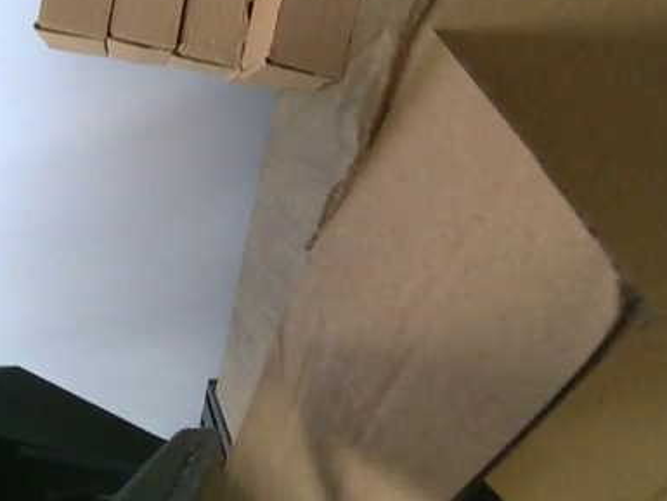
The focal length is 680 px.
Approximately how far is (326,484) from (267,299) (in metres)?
0.45

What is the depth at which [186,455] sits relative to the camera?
0.09 metres

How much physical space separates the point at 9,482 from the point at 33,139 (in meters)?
0.56

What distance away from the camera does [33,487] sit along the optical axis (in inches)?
5.65

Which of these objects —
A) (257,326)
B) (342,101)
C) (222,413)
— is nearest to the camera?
(342,101)

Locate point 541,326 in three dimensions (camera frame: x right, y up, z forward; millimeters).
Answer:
(19, -7, 64)

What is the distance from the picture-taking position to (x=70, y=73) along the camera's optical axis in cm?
63.6

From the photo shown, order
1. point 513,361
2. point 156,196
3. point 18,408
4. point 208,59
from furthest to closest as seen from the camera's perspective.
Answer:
point 156,196 → point 208,59 → point 18,408 → point 513,361

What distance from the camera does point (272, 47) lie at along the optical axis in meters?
0.43

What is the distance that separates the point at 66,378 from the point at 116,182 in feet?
0.69

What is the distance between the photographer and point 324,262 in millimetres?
101

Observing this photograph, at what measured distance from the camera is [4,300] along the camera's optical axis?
2.155 ft

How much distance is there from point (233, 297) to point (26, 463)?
0.59 m

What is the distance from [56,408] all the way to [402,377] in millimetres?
95

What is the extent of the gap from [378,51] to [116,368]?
1.540 feet

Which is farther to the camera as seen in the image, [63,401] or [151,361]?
[151,361]

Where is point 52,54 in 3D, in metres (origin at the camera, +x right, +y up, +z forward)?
(-0.270, 0.189, 0.628)

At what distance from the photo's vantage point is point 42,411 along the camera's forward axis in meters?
0.14

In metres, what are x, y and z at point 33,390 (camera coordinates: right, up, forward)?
(-0.065, -0.031, 0.144)

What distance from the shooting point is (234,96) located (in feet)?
2.25

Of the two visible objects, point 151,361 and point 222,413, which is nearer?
point 222,413

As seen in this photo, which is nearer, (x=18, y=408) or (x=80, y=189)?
(x=18, y=408)

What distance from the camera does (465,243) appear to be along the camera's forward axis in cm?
7.4
